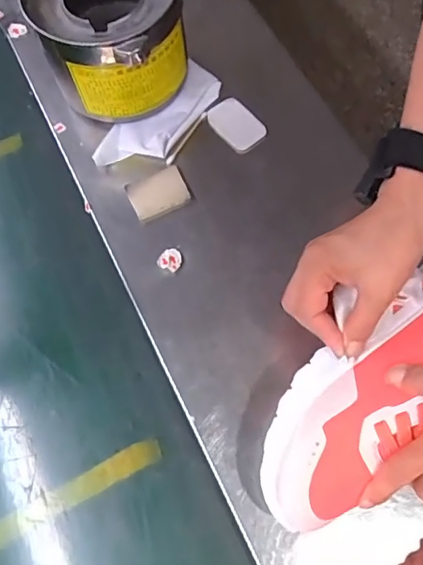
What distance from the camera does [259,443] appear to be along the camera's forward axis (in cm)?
42.5

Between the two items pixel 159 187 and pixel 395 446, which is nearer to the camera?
pixel 395 446

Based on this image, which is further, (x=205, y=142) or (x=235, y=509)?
(x=205, y=142)

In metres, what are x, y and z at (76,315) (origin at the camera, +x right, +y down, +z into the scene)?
(-0.122, 0.029, 0.484)

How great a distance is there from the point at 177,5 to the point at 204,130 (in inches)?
4.79

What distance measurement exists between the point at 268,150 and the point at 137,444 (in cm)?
30.2

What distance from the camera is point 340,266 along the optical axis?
1.130 ft

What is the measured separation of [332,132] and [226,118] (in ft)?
0.355

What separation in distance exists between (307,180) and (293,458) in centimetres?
26.6

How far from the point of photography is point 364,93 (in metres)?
1.441

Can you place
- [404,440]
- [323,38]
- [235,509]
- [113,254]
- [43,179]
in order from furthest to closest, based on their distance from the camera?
[323,38], [43,179], [113,254], [235,509], [404,440]

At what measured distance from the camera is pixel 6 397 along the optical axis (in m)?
0.473

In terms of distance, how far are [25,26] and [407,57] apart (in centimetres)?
126.6

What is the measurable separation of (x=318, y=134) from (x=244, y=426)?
28.9 cm

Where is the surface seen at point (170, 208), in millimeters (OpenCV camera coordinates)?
(-39, -70, 492)

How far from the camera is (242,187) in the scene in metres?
0.508

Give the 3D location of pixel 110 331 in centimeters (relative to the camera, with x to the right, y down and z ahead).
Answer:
(-9.0, 4.3, 47.6)

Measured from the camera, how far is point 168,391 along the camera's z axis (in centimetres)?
46.5

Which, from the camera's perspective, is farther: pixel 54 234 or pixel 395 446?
pixel 54 234

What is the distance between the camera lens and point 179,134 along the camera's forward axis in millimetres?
516

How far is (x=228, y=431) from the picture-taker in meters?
0.427

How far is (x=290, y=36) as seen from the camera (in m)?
1.630

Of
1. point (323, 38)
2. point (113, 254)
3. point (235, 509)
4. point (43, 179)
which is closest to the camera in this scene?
point (235, 509)
